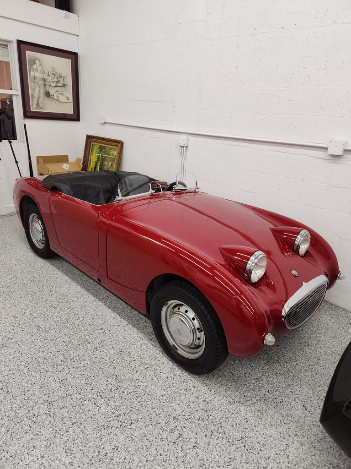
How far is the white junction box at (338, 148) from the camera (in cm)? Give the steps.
Endpoints: (327, 148), (346, 148)
Physical span ≈ 14.2 cm
Span in the image = 346 − 327 = 19 px
Focal length ≈ 300 px
Depth = focal length × physical span / span in the image = 300 × 14.2 / 19 = 224.2 cm
